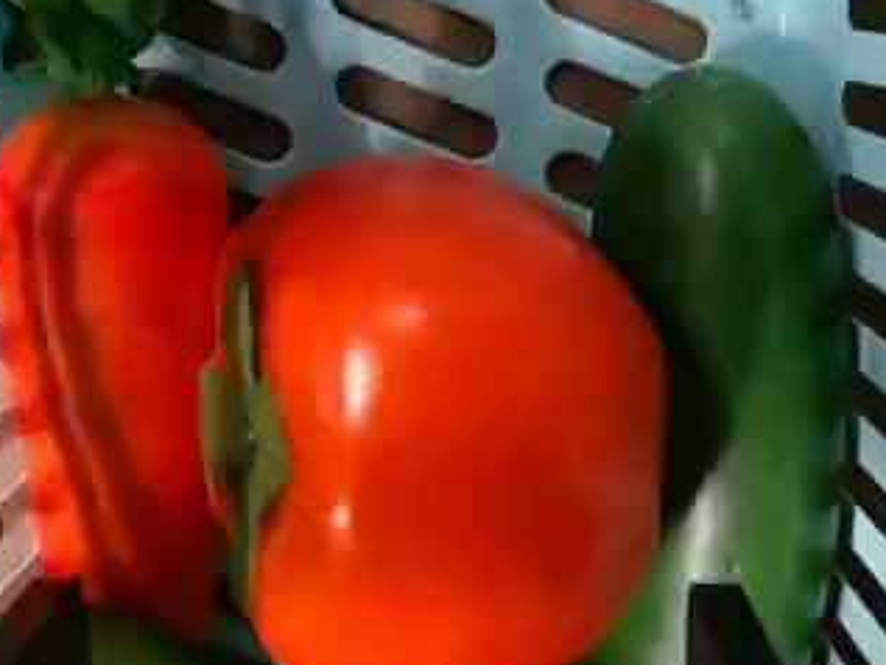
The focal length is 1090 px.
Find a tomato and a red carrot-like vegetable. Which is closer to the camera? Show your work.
Tomato: at (445, 426), depth ~ 14.8 cm
Red carrot-like vegetable: at (107, 356), depth ~ 18.6 cm
Compare the depths: 14.8 < 18.6
Answer: tomato
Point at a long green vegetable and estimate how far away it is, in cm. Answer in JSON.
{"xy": [725, 381], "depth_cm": 18.2}
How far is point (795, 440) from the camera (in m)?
0.183
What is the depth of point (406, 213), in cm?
16.1
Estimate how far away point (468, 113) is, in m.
0.216
